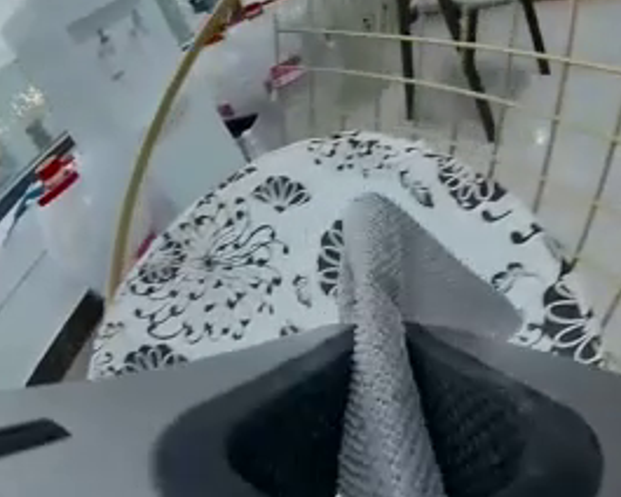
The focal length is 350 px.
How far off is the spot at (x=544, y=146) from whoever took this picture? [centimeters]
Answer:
86.2 centimeters
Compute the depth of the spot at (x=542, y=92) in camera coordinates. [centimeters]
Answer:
98.8 centimeters
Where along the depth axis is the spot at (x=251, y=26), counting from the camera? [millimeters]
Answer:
1272 millimeters
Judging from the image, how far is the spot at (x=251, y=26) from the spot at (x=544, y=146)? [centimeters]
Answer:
120.2 centimeters
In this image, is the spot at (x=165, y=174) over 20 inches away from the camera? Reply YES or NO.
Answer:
YES
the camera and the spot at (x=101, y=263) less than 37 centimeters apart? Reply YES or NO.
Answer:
NO
